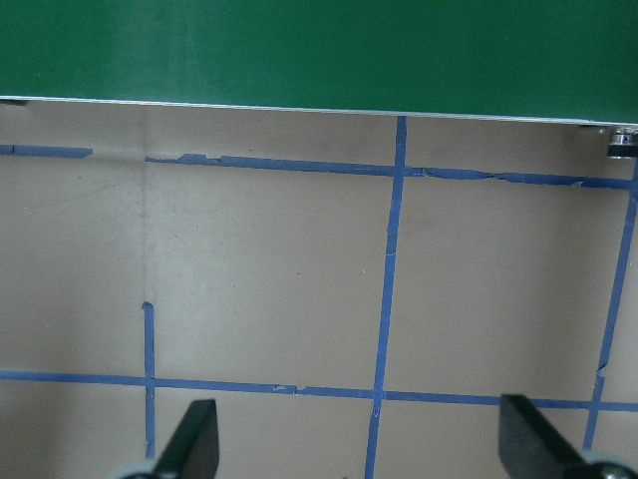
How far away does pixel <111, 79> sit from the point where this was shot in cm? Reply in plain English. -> It's 37.0cm away.
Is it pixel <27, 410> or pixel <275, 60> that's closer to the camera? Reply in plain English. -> Looks like pixel <275, 60>.
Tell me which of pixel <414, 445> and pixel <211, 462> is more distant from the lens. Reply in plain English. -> That would be pixel <414, 445>.
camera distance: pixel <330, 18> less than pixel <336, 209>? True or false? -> True.
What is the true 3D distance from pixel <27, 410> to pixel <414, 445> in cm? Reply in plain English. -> Roughly 42.5cm in a straight line.
